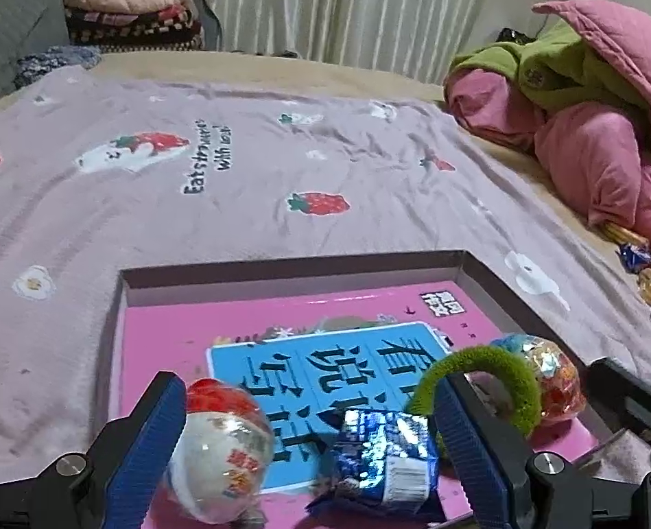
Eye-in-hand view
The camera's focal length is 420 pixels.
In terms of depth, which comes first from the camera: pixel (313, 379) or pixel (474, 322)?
Pixel (313, 379).

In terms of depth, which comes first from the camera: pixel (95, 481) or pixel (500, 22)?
Pixel (95, 481).

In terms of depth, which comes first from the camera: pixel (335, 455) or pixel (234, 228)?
Pixel (335, 455).

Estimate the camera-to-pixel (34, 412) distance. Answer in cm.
20.2 centimeters.

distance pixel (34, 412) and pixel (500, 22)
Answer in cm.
351.2 centimeters.

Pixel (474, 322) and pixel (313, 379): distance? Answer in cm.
15.4 centimeters.

